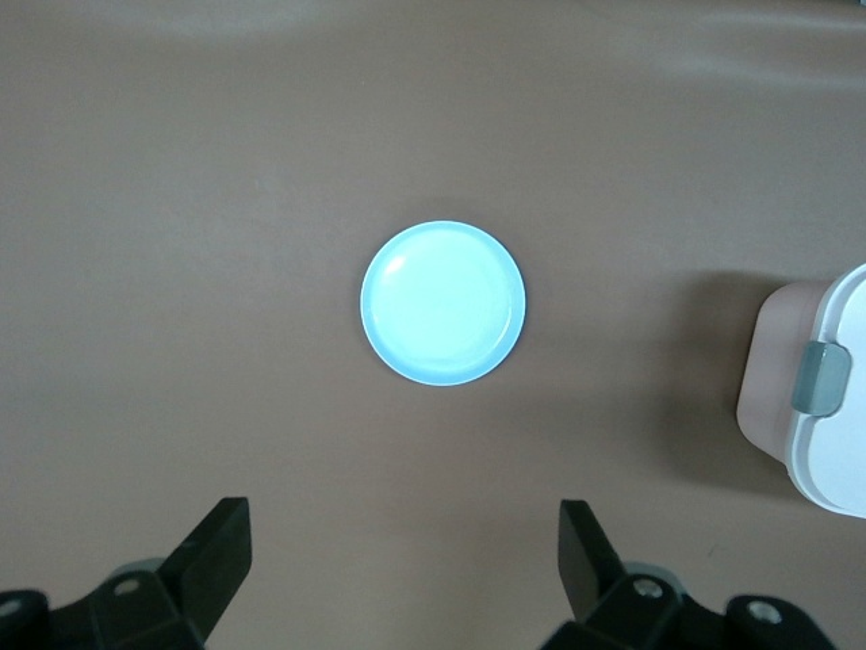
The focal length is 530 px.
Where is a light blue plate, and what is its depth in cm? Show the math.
Location: (443, 294)
Endpoints: (443, 221), (443, 385)
Apparent size = 385 - 221 = 164 px
True size ≈ 18.5 cm
Depth = focal length · true size / apparent size = 530 · 18.5 / 164 = 59.8 cm
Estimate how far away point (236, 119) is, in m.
0.590
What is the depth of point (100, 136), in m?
0.592
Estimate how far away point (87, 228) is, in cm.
60.2
